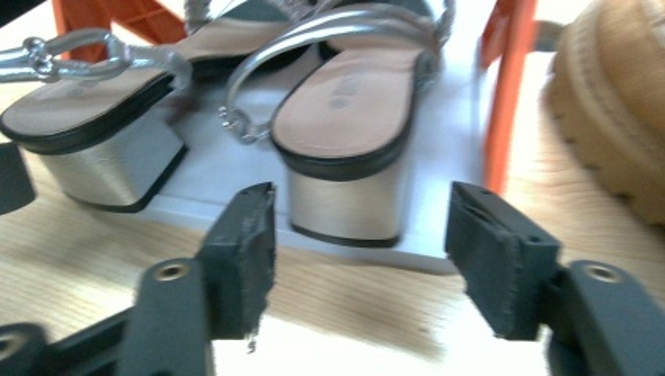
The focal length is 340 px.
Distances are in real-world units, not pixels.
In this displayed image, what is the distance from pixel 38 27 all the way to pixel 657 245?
543 mm

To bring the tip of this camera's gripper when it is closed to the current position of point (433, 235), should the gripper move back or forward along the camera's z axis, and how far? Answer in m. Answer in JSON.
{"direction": "forward", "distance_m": 0.035}

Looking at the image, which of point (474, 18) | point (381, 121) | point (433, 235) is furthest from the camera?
point (474, 18)

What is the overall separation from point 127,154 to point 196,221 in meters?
0.04

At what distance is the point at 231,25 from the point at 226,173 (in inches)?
5.54

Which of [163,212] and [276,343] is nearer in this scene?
[276,343]

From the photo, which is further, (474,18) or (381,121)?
(474,18)

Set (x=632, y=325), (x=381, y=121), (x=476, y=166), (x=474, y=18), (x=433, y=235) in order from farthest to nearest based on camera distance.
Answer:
(x=474, y=18)
(x=476, y=166)
(x=433, y=235)
(x=381, y=121)
(x=632, y=325)

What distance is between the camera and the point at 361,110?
13.2cm

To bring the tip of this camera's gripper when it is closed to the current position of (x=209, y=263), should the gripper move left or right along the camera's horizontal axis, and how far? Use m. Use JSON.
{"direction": "left", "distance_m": 0.033}

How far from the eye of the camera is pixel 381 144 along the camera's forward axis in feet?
0.38

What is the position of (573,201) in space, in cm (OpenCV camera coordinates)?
(11.4, 0.7, 16.0)

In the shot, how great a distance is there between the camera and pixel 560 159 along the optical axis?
176mm

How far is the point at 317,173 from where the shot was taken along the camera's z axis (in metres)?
0.12

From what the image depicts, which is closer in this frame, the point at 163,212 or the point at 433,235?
the point at 433,235

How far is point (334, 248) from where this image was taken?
155 millimetres

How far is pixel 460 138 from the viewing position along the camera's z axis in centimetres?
18.2

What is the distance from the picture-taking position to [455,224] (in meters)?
0.10

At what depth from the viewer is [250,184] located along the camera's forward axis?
179mm

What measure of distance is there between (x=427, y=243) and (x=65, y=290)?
0.17m

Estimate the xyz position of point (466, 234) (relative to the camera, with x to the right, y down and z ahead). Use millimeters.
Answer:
(35, 12, 89)

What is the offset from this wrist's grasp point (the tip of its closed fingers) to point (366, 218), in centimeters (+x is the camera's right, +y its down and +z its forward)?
(0.4, 0.5, 1.8)

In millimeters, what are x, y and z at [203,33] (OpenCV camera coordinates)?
(-96, -115, 254)

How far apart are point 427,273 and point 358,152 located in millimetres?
66

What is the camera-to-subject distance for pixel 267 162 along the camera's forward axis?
0.19 metres

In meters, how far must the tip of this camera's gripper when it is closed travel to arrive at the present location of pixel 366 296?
0.05
